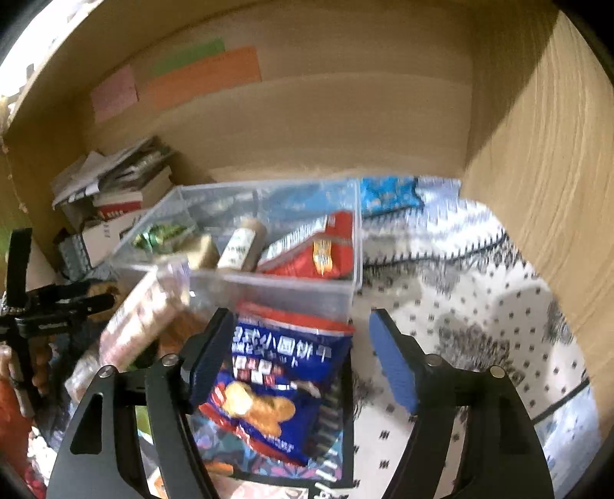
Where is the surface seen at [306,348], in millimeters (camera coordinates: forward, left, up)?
(143, -3, -59)

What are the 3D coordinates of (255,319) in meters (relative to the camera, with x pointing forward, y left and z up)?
(0.162, 0.032, -0.046)

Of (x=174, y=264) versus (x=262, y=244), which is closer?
(x=174, y=264)

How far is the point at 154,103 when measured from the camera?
288 millimetres

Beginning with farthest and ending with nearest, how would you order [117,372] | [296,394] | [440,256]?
[440,256] > [296,394] > [117,372]

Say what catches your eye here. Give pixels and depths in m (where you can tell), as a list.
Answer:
- brown tube (242, 246): 0.241 m
- red packet (326, 250): 0.179 m
- blue packet (388, 192): 0.339 m
- bin (307, 284): 0.149 m
- wooden side wall (537, 192)
- blue biscuit bag (269, 384): 0.123 m

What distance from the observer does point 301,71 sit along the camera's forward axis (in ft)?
0.83

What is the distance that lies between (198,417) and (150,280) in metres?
0.11

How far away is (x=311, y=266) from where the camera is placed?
0.581 feet

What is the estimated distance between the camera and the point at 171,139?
33.7 cm

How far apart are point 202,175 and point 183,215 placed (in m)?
0.11

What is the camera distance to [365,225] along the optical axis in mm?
318

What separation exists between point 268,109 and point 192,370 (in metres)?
0.34

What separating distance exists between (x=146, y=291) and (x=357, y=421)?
16.9 cm

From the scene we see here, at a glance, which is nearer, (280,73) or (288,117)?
(280,73)

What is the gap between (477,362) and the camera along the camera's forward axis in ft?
0.47

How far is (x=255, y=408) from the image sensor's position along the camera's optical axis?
0.370 feet

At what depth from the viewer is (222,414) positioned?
12.1 cm
